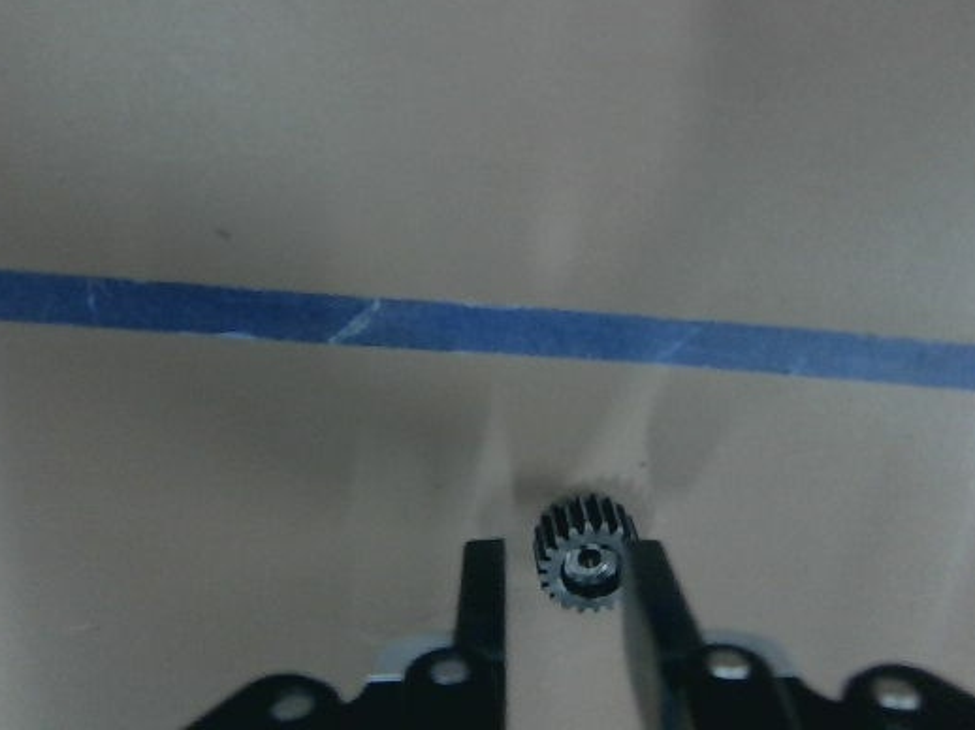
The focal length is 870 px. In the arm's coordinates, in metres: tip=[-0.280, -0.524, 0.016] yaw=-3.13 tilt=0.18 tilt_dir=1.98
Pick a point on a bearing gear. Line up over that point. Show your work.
Bearing gear: at (590, 552)
Spot straight below the gripper: (557, 564)
Error right in the picture ≈ 0.008 m
Error up in the picture ≈ -0.001 m
Picture right, in the arm's axes = (cos(yaw), sin(yaw)) = (cos(-3.13), sin(-3.13)) = (-1.000, -0.012)
Picture up, in the arm's axes = (-sin(yaw), cos(yaw)) = (0.012, -1.000)
Move = error right × picture right + error up × picture up = 0.008 × (-1.000, -0.012) + (-0.001) × (0.012, -1.000) = (-0.008, 0.001) m
New position = tip + move = (-0.280, -0.524) + (-0.008, 0.001) = (-0.288, -0.523) m
Length of the move = √((-0.008)² + 0.001²) = 0.008 m
Lined up to begin with (within 0.02 m)? 0.008 < 0.02, so yes
